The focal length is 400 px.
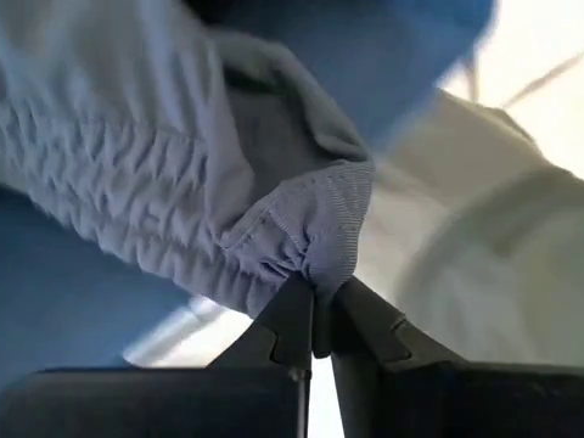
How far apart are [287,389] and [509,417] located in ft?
0.068

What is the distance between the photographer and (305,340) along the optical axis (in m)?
0.067

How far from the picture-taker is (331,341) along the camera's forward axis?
87 mm

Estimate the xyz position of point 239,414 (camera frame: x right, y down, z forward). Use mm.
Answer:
(-5, 18, 35)

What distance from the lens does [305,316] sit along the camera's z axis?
0.247ft

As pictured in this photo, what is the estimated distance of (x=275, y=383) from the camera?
3.4 cm

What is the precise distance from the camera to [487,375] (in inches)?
1.42

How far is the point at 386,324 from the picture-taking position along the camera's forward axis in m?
0.073

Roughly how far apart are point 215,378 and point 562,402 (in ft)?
0.104

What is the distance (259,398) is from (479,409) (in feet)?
0.067

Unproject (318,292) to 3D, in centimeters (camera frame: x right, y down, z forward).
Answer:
(0.6, 1.7, 9.1)

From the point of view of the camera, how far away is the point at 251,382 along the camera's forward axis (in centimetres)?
3.5

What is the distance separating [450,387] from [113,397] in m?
0.032

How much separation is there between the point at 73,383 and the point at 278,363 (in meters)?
0.032

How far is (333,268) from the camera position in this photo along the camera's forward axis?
9.7 cm

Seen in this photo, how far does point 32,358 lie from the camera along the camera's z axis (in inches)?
7.99

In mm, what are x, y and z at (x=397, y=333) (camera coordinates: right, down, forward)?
(18, 20, 69)
